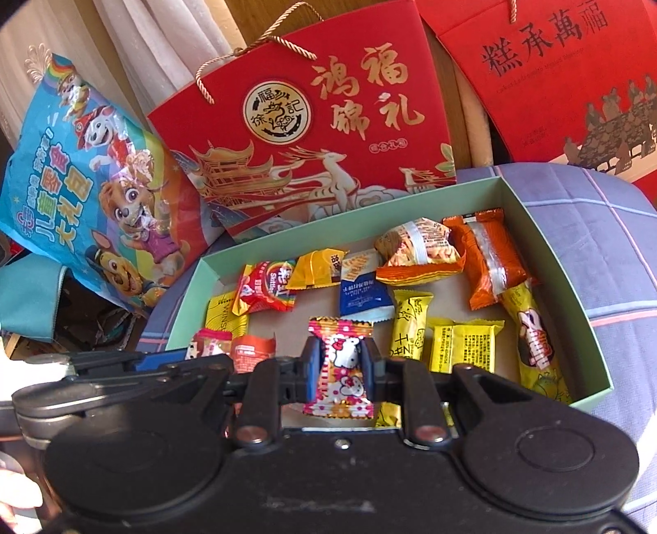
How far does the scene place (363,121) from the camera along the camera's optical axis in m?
0.271

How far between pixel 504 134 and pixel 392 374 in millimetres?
395

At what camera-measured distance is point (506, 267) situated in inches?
9.66

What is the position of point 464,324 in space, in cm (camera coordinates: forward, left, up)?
(23.0, -10.0, -4.3)

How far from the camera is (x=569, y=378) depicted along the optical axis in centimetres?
17.7

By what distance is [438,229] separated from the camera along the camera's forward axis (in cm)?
26.8

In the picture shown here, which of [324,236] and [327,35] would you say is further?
[324,236]

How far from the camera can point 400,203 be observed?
31.2cm

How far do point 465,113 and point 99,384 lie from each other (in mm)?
466

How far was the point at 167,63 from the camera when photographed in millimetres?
306

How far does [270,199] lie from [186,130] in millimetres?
139

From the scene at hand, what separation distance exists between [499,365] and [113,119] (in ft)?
1.959

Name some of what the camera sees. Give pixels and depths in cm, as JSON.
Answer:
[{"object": "blue sachet", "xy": [361, 296], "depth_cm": 29.3}, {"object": "orange pack", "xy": [492, 258], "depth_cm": 25.5}, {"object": "cartoon dog snack bag", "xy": [95, 180], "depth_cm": 36.1}, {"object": "pale green open box", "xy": [550, 263], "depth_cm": 20.5}]

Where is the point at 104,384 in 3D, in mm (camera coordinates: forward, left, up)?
(106, 113, -54)

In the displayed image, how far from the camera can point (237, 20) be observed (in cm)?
29.1

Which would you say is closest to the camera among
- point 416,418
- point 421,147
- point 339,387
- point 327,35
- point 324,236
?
point 416,418

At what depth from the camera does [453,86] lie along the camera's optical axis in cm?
33.1

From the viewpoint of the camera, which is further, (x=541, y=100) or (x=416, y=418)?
(x=541, y=100)
